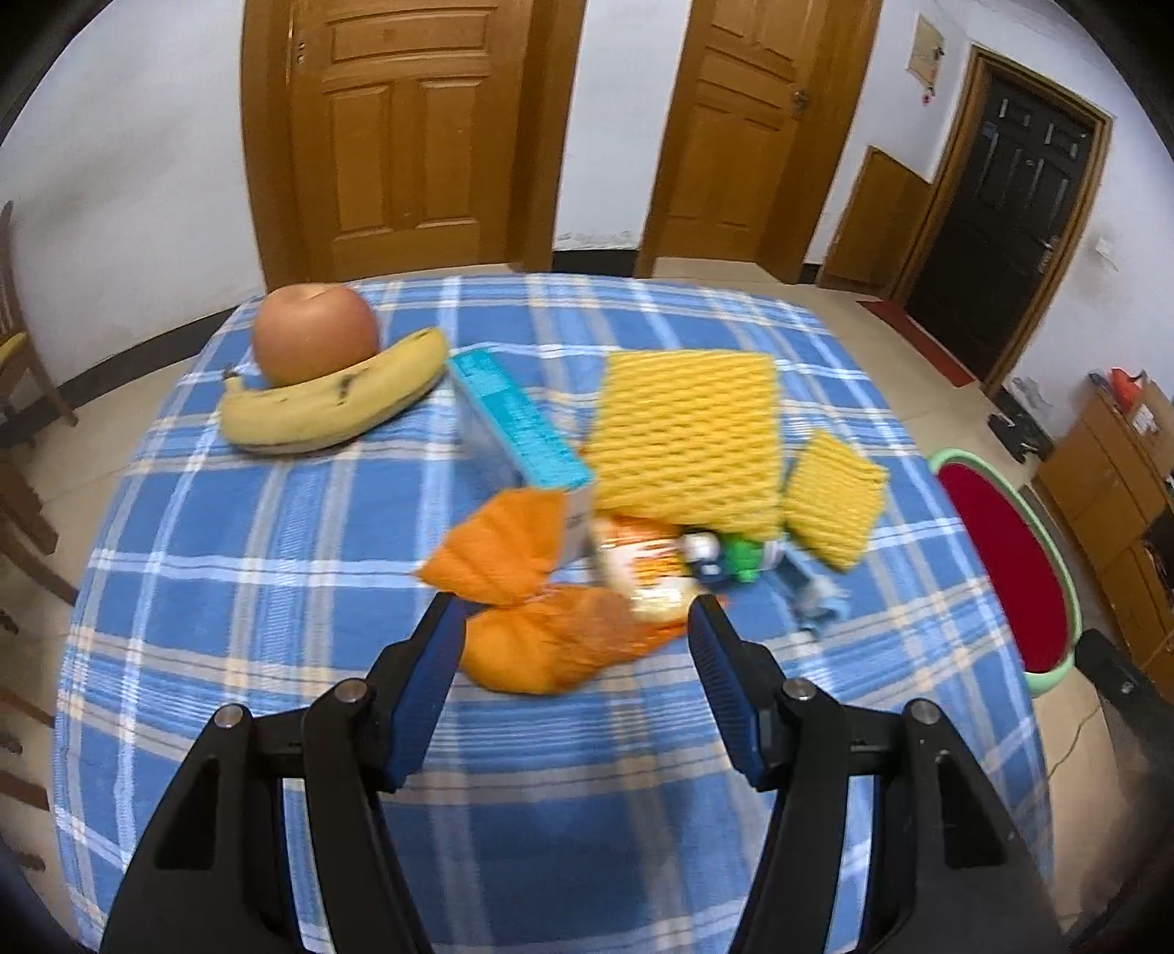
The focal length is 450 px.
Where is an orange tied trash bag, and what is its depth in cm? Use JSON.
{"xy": [544, 637], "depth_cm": 13.8}
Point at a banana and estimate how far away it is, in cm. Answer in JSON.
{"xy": [323, 412], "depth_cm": 18.7}
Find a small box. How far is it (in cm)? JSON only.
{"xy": [515, 445], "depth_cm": 15.6}
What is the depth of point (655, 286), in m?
0.364
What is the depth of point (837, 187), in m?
1.574
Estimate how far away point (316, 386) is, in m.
0.188
